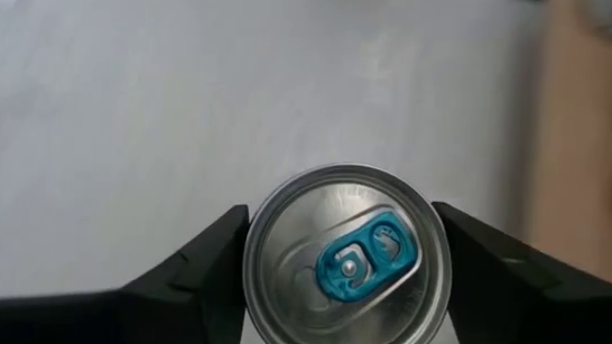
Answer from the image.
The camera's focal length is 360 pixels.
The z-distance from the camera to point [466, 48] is 12.5 inches.
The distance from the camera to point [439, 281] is 3.7 inches.
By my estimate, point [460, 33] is 12.6 inches from the camera.
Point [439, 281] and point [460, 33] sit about 11.5 inches from each other.
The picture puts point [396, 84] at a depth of 11.9 inches.
